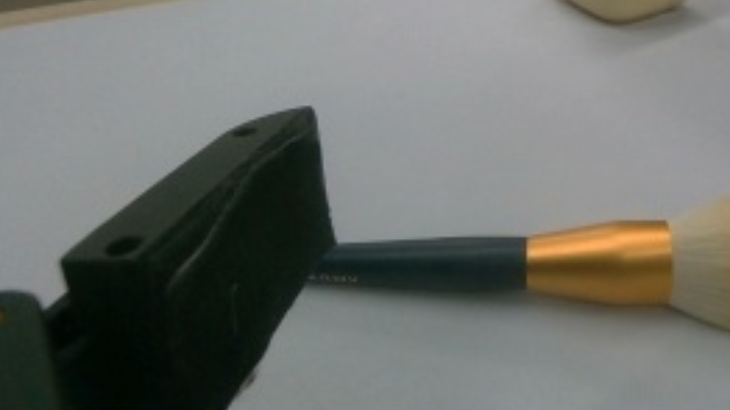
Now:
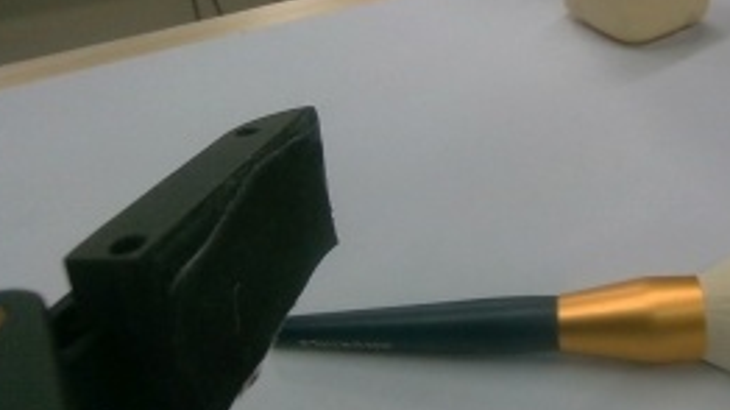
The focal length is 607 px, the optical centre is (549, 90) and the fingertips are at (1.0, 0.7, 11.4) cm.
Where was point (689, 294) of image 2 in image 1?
[657, 236]
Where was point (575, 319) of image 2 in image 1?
[543, 258]
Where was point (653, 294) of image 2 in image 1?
[622, 236]
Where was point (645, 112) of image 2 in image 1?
[625, 84]
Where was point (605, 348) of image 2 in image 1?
[572, 288]
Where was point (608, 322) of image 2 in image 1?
[576, 262]
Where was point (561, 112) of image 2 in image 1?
[542, 81]
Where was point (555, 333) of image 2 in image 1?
[523, 271]
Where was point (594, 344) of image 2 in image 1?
[561, 284]
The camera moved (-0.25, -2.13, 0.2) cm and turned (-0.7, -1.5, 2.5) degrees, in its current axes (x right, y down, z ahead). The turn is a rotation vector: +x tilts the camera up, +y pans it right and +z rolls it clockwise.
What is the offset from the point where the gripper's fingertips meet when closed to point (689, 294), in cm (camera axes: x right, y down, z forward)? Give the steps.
Match in image 1: (657, 236)
Lens distortion: small
Without the rotation = (657, 236) rotated by (0.7, 1.5, -2.5) degrees = (679, 224)
Parallax in y = 224 - 294 = -70 px
Pixels from centre = 224 - 90 = 134 px
Depth = (focal length · move down - pixels from centre · move ahead) / parallax = (607 · (-2.13) - 134 · 0.2) / (-70) = (-1292.91 - 26.8) / (-70) = -1319.71 / (-70) = 18.9 cm
Right of the camera = (x - centre x) · depth / focal length = (689 - 549) · 18.9 / 607 = 4.4 cm
Down from the camera = (y - centre y) · depth / focal length = (294 - 90) · 18.9 / 607 = 6.4 cm
From the fingertips = (right, down, depth) - fingertips = (4.4, 6.4, 18.9) - (1.0, 0.7, 11.4) = (3.4, 5.7, 7.5) cm
Between the fingers? no
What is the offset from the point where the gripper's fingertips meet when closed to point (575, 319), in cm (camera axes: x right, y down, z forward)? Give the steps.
Match in image 1: (543, 258)
Lens distortion: small
Without the rotation = (543, 258) rotated by (0.7, 1.5, -2.5) degrees = (566, 250)
Parallax in y = 250 - 319 = -69 px
Pixels from centre = 250 - 90 = 160 px
Depth = (focal length · move down - pixels from centre · move ahead) / parallax = (607 · (-2.13) - 160 · 0.2) / (-69) = (-1292.91 - 32) / (-69) = -1324.91 / (-69) = 19.2 cm
Right of the camera = (x - centre x) · depth / focal length = (575 - 549) · 19.2 / 607 = 0.8 cm
Down from the camera = (y - centre y) · depth / focal length = (319 - 90) · 19.2 / 607 = 7.2 cm
From the fingertips = (right, down, depth) - fingertips = (0.8, 7.2, 19.2) - (1.0, 0.7, 11.4) = (-0.2, 6.5, 7.8) cm
Between the fingers? no
